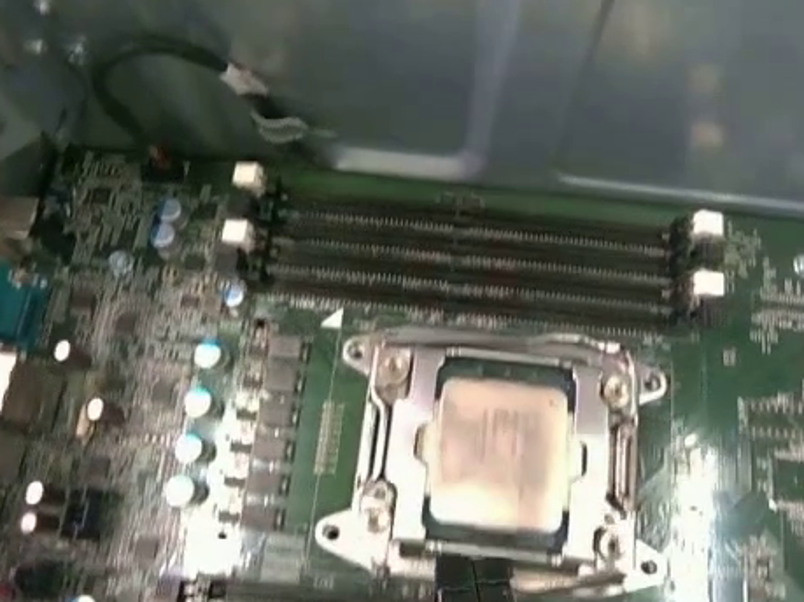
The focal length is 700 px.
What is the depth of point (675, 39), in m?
0.17
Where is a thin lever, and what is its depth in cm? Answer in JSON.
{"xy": [598, 581], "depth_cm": 20.0}
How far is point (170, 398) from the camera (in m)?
0.21
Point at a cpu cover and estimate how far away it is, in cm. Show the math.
Position in the image: (594, 357)
Opposite edges: (361, 444), (637, 460)
Apparent size = √((637 - 361)² + (460 - 444)²) = 276 px
Real size ≈ 8.3 cm
Distance from the camera = focal length × real size / apparent size = 700 × 8.3 / 276 = 21.1 cm
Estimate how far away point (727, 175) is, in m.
0.22
